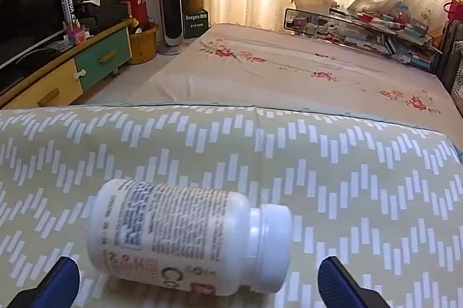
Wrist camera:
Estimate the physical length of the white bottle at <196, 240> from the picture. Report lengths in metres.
approx. 0.076 m
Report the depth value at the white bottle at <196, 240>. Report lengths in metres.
approx. 0.098 m
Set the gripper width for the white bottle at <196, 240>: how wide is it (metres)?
approx. 0.040 m
